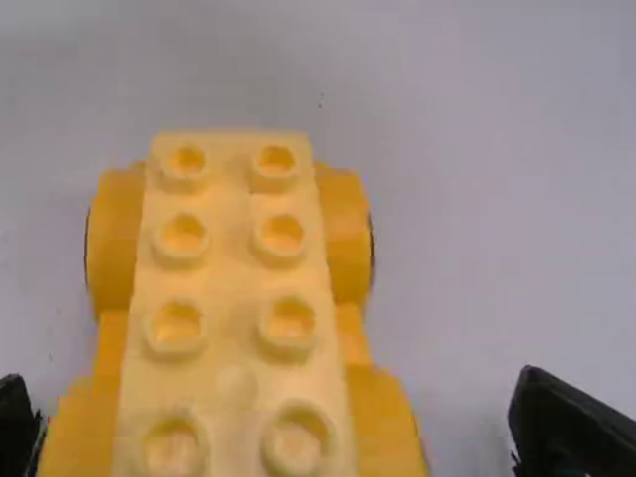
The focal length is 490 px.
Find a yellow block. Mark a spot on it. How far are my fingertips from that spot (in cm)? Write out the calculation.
Where the fingertips would meet: pixel (271, 398), depth ≈ 9.5 cm
Yellow block: pixel (235, 423), depth ≈ 6.6 cm
Forward = object depth - fingertip depth = 6.6 - 9.5 = -2.9 cm
Right of the fingertips ≈ -0.5 cm
Down from the fingertips ≈ -0.7 cm
Distance = √(forward² + right² + down²) = √((-2.9)² + (-0.5)² + (-0.7)²) = 3.0 cm
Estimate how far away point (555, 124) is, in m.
0.171
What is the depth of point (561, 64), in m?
0.194
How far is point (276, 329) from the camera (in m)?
0.075
